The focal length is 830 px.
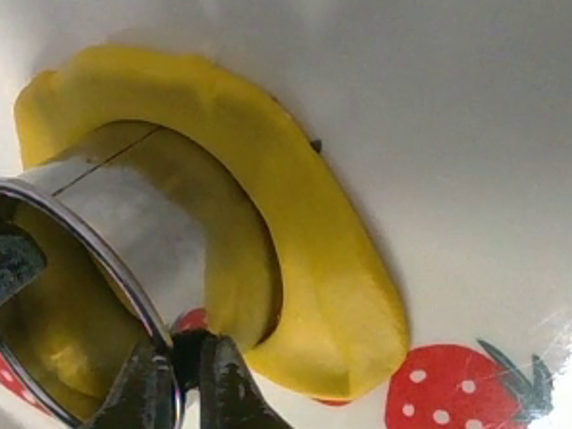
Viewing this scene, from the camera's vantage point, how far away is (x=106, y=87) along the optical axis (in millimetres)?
158

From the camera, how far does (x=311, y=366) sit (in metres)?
0.162

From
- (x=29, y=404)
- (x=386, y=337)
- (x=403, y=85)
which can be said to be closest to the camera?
(x=403, y=85)

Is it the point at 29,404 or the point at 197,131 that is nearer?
the point at 197,131

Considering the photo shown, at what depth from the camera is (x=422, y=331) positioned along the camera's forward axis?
0.476ft

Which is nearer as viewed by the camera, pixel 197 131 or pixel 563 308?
pixel 563 308

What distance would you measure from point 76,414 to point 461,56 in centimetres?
10.7

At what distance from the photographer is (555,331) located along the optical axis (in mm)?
129

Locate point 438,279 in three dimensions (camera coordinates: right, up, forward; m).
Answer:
(0.024, -0.011, 0.137)

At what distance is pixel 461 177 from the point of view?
0.409 ft

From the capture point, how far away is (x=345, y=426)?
0.562ft

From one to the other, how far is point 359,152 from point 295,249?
24 millimetres

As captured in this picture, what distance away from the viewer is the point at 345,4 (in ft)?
0.399

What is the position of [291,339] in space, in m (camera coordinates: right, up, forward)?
(0.001, -0.024, 0.160)

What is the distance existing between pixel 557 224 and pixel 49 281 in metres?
0.101

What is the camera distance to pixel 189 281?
0.466 feet
